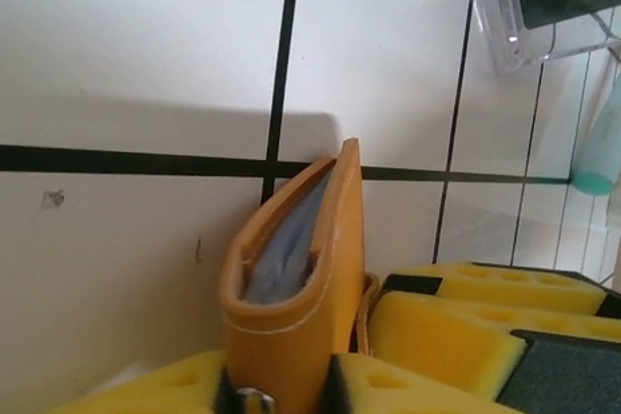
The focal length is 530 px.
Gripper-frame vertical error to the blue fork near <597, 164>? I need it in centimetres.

The up/down move of the end effector in its own frame that lines it up with the blue fork near <597, 164> is 6.8 centimetres down.

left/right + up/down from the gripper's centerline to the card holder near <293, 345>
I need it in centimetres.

About 0.1 centimetres to the right and 2.2 centimetres up.

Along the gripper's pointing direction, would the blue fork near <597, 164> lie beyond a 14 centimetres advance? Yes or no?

yes

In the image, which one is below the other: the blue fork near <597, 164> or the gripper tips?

In the image, the gripper tips are below the blue fork near <597, 164>.

